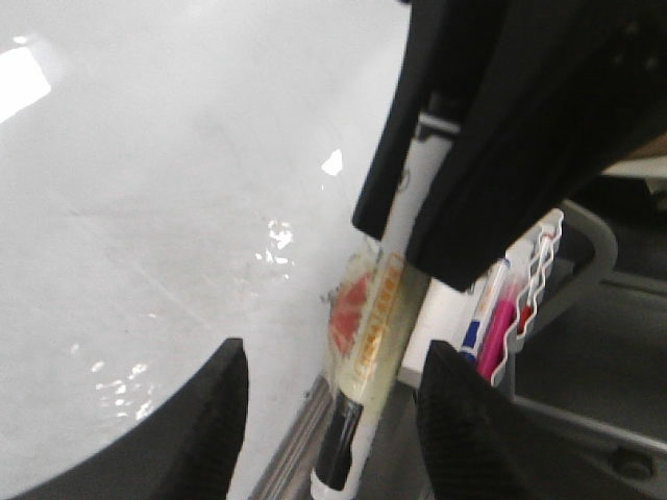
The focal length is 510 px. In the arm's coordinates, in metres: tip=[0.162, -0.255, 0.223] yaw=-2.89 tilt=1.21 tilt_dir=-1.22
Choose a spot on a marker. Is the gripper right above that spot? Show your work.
Marker: pixel (473, 339)
Going straight down, the gripper lands at: (360, 446)
Offset right in the image ≈ 0.060 m
Offset up in the image ≈ 0.200 m
Image right, in the arm's axes = (cos(yaw), sin(yaw)) = (cos(-2.89), sin(-2.89)) = (-0.969, -0.249)
Image up, in the arm's axes = (-sin(yaw), cos(yaw)) = (0.249, -0.969)
Move = offset right · image right + offset up · image up = 0.060 · (-0.969, -0.249) + 0.200 · (0.249, -0.969) = (-0.008, -0.209) m
Goal = tip + move = (0.162, -0.255) + (-0.008, -0.209) = (0.154, -0.464) m
Distance to move = √((-0.008)² + (-0.209)²) = 0.209 m
Lined up (within 0.02 m)? 0.209 ≥ 0.02, so no
